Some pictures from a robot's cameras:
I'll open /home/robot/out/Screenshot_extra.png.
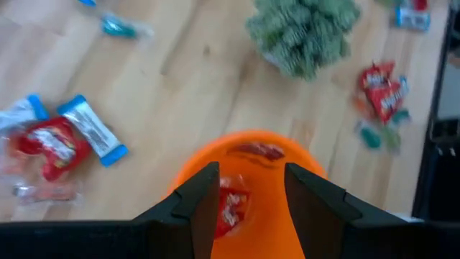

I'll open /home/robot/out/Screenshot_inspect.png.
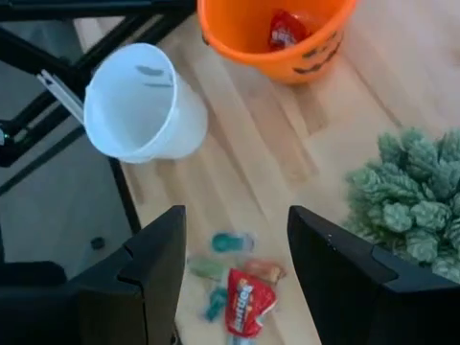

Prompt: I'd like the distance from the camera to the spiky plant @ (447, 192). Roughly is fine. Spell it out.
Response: two hundred thirty-four millimetres

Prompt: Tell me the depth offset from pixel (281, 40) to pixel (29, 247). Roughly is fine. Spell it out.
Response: one thousand three hundred thirty-one millimetres

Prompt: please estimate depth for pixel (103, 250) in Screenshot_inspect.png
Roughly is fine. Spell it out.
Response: one thousand five hundred twenty-one millimetres

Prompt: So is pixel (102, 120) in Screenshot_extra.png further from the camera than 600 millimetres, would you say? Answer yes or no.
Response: no

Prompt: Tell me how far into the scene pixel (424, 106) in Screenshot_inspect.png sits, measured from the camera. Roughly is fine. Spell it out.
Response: three hundred fifty-five millimetres

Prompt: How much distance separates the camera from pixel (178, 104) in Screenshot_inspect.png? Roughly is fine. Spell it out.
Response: three hundred fifty-four millimetres

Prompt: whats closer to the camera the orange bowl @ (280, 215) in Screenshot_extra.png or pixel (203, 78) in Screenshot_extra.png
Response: the orange bowl @ (280, 215) in Screenshot_extra.png

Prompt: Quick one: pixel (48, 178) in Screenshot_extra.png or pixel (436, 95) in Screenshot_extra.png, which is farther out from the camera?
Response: pixel (436, 95) in Screenshot_extra.png

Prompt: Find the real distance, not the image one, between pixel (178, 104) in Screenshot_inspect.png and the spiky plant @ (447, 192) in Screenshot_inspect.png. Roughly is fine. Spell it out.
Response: two hundred sixty-six millimetres

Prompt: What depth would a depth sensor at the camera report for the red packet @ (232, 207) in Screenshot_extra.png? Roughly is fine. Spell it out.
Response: three hundred sixteen millimetres

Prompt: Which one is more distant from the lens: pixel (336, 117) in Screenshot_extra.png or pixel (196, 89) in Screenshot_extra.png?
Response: pixel (336, 117) in Screenshot_extra.png

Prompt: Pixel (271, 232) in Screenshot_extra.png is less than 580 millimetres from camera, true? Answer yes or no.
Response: yes

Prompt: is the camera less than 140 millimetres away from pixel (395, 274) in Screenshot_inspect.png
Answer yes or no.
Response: yes

